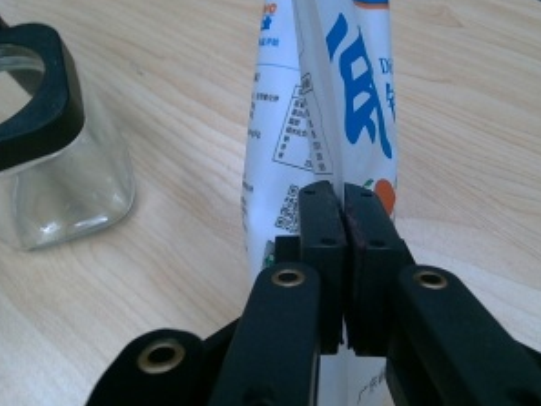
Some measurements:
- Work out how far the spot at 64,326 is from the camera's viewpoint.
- Close to 202 millimetres.
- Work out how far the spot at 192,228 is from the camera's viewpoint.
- Close to 223 millimetres.
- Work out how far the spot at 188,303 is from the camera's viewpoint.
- Close to 201 millimetres.
